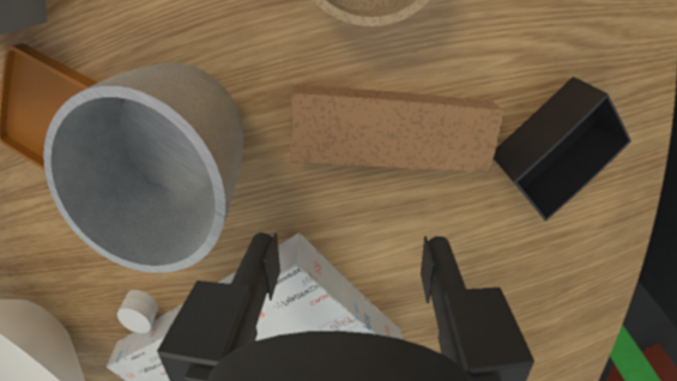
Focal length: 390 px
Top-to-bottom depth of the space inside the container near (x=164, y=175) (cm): 6.4
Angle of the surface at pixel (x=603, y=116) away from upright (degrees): 0
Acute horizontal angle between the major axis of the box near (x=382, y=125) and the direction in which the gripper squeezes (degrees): 5
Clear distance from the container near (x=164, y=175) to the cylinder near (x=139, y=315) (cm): 10.0
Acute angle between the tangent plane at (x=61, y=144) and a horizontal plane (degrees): 89
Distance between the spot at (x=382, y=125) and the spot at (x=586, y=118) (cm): 13.7
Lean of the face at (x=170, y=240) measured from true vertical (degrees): 2
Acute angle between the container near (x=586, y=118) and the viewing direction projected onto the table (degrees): 47
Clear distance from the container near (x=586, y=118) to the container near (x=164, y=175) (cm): 14.0
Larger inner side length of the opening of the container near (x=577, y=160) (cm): 6.9
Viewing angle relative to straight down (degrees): 30
